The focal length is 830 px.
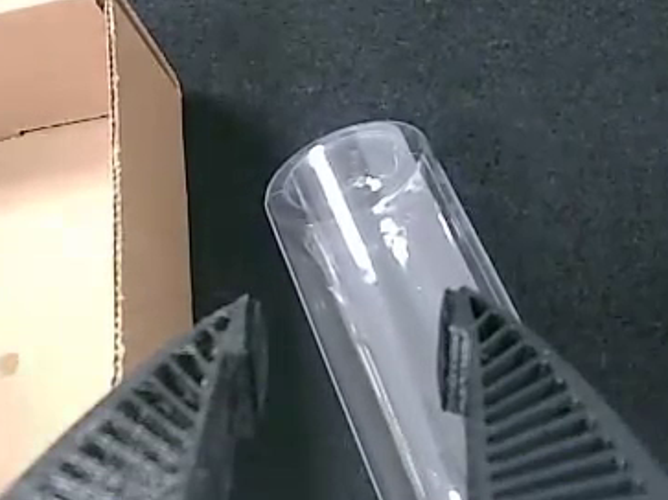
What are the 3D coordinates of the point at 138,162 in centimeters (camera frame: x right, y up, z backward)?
(-4.5, 2.0, -19.4)

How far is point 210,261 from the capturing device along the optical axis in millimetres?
224

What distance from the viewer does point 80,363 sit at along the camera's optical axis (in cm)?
21.8

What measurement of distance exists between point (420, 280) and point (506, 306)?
0.071 ft

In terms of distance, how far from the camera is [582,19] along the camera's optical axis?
222 millimetres

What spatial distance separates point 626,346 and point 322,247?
0.076 meters

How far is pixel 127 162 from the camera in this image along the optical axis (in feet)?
0.613

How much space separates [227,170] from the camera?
0.232 metres

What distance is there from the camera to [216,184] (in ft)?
0.759

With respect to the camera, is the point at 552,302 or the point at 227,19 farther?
the point at 227,19

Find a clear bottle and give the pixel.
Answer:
(376, 267)

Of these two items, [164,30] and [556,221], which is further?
[164,30]

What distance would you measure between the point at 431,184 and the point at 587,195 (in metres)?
0.038

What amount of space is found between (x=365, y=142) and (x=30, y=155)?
0.102 metres

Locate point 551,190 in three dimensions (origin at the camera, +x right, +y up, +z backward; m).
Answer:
(0.054, 0.015, -0.207)

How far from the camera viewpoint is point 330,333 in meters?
0.204

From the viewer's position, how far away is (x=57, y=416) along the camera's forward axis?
21.4 cm
